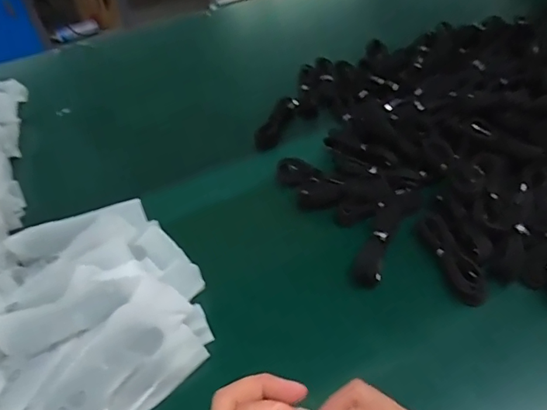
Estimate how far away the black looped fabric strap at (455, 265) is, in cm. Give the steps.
Endpoints: (420, 220), (484, 301)
Real size ~ 11.7 cm
Size in the image = sqrt((484 - 420)**2 + (301 - 220)**2) = 103 px
Focal length ~ 470 px
Distance = focal length * real size / size in the image = 470 * 11.7 / 103 = 53.4 cm
